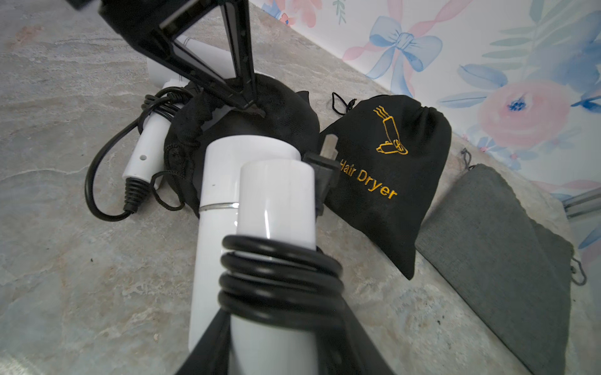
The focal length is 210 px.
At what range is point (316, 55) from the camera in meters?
0.504

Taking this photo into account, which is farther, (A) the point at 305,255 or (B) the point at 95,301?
(B) the point at 95,301

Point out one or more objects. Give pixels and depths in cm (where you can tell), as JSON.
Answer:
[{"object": "white hair dryer", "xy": [259, 194], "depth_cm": 8.0}, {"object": "black pouch", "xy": [279, 109]}, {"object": "black cord", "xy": [279, 275]}]

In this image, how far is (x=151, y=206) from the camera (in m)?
0.241

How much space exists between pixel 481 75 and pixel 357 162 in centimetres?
35.1

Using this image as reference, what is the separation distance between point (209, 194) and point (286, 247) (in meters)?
0.051

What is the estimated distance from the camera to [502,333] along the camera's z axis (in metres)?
0.274

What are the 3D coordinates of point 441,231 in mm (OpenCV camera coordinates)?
(243, 64, 331)

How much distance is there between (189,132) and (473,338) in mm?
409

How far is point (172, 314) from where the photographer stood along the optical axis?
0.201 meters

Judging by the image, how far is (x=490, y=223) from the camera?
0.354 metres

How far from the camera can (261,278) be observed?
70 millimetres

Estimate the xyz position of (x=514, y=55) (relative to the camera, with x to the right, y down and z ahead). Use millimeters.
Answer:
(404, -218, 374)

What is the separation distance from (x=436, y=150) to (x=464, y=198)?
14.8 centimetres

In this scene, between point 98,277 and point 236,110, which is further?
point 98,277

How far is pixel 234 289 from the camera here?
0.070 metres

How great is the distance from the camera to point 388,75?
482mm

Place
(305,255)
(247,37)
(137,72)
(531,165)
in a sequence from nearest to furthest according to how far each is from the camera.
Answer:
1. (305,255)
2. (247,37)
3. (137,72)
4. (531,165)
